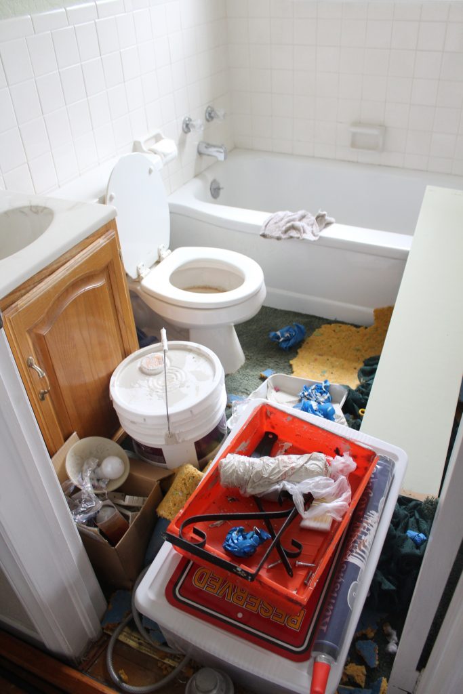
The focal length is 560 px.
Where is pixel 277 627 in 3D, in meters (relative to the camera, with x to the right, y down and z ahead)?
(0.09, 0.56, 1.10)

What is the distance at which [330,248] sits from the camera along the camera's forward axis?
2.35m

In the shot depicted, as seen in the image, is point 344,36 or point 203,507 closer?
point 203,507

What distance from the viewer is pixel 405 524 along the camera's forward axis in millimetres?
1458

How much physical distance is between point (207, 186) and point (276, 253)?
63cm

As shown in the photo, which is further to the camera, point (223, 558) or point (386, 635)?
point (386, 635)

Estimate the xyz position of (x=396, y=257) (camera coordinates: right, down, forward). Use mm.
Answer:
(667, -360, 2244)

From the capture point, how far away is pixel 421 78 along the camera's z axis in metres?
2.54

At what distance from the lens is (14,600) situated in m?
1.23

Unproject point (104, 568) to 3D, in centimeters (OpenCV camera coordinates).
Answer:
(-33, 58, 146)

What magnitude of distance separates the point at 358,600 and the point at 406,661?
139mm

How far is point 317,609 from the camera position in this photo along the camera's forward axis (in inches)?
44.0

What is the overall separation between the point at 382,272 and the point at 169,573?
61.8 inches

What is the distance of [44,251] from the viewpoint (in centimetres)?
134

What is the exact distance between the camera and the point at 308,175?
297 centimetres

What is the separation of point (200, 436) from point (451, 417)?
69 centimetres

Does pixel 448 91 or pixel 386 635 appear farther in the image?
pixel 448 91

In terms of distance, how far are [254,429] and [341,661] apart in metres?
0.57

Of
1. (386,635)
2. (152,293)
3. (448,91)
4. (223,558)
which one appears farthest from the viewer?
(448,91)

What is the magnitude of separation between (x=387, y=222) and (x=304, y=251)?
72cm

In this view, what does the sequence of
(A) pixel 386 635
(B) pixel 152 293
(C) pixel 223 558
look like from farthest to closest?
(B) pixel 152 293 > (A) pixel 386 635 > (C) pixel 223 558

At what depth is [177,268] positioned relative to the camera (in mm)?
2211

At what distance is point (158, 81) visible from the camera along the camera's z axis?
2.37 meters
